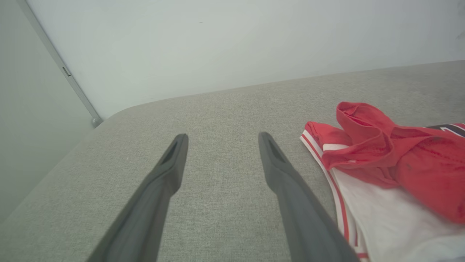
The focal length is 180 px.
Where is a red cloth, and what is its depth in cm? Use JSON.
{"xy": [409, 157], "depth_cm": 15.3}
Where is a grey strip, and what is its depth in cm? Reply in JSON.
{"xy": [71, 79], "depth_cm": 69.8}
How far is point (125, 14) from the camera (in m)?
0.566
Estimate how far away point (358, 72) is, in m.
0.434
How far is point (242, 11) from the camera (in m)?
0.544
